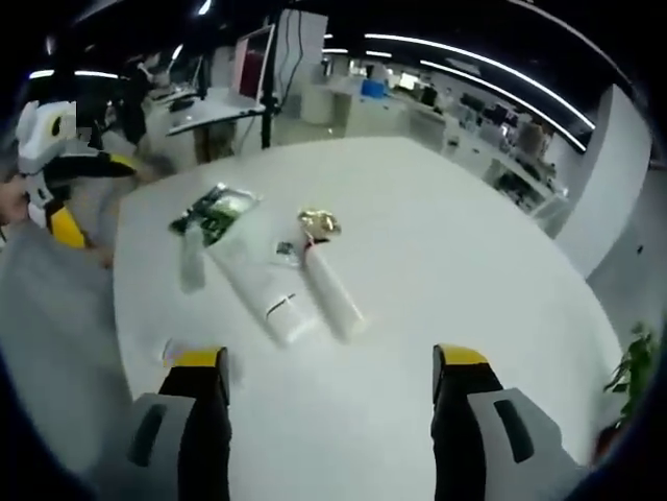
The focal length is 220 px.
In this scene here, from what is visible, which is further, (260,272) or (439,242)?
(439,242)

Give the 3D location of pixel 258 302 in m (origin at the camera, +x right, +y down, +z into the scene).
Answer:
(-0.081, 0.057, 0.240)

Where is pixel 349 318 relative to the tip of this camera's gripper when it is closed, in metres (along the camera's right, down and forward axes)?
(0.012, 0.023, 0.123)

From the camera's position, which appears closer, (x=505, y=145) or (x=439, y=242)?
(x=439, y=242)

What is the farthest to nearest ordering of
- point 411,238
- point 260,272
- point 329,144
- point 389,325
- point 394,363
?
point 329,144 → point 411,238 → point 260,272 → point 389,325 → point 394,363

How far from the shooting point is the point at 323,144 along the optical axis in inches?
26.75

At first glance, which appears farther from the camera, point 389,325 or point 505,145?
point 505,145

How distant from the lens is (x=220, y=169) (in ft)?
1.578

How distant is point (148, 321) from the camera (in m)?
0.202

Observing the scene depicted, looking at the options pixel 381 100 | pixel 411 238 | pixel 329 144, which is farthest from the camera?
pixel 381 100

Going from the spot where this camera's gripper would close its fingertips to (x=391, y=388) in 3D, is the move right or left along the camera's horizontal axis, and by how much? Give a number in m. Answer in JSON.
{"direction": "right", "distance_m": 0.057}

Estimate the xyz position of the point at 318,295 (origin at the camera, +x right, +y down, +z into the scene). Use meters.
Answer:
(-0.014, 0.056, 0.278)

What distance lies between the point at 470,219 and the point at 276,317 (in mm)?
525

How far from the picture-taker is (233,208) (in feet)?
1.221

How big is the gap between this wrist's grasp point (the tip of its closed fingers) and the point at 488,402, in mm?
93

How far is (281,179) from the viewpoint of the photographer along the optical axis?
472 millimetres

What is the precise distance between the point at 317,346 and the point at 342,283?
0.082 meters

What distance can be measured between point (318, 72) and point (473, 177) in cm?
396.9

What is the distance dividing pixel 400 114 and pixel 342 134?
1058 mm

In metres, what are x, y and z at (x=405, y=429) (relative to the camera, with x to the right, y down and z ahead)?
(0.082, 0.189, 0.169)

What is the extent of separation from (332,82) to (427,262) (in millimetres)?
3609

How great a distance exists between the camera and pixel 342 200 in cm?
44.1

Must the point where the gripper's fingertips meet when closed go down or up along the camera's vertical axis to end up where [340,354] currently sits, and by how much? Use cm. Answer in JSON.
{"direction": "down", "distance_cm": 5.9}

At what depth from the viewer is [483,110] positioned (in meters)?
3.028

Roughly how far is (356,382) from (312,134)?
3231mm

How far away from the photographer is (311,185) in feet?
1.538

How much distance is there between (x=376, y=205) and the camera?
1.476 ft
